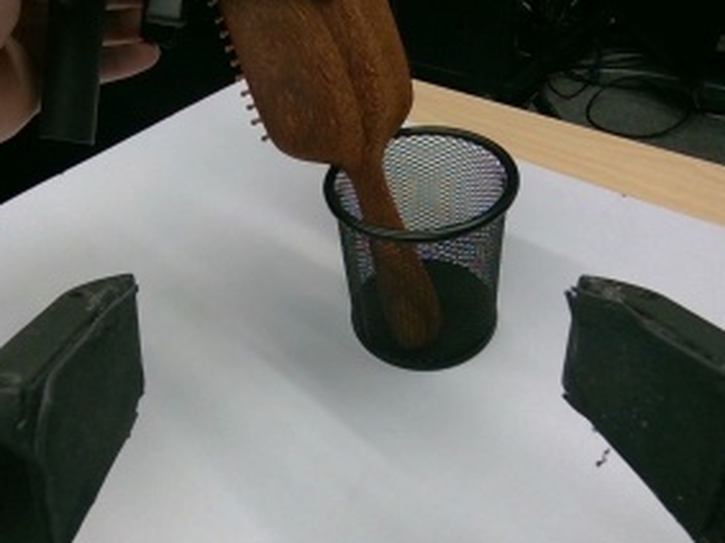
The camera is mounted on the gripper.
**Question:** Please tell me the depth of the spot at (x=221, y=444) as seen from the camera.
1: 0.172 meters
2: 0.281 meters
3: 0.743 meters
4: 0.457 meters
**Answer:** 2

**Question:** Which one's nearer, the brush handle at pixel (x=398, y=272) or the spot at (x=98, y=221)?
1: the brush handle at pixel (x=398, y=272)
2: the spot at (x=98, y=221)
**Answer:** 1

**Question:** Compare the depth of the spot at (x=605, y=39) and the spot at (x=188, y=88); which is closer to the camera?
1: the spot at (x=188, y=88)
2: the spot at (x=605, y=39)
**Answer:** 1

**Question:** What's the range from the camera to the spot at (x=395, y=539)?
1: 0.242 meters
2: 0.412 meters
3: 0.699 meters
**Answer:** 1

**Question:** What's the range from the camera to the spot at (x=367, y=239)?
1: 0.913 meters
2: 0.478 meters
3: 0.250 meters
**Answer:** 3

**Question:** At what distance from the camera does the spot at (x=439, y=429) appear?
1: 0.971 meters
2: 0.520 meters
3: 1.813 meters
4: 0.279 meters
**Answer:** 4

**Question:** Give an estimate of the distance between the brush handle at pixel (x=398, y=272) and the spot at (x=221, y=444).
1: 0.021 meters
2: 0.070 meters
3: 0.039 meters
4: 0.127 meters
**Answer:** 4

